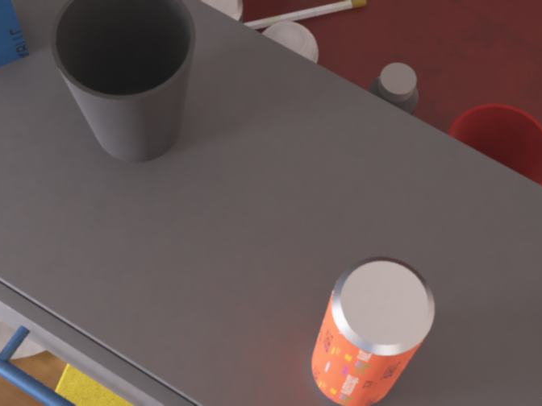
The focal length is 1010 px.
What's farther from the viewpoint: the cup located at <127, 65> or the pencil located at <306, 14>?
The pencil

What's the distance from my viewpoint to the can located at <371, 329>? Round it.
51 cm

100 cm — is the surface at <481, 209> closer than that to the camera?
Yes

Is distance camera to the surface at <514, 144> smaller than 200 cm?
Yes

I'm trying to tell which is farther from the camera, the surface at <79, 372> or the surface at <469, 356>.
The surface at <79, 372>

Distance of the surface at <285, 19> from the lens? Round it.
94 cm

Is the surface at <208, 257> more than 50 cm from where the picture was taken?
Yes

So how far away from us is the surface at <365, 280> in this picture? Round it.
52 cm

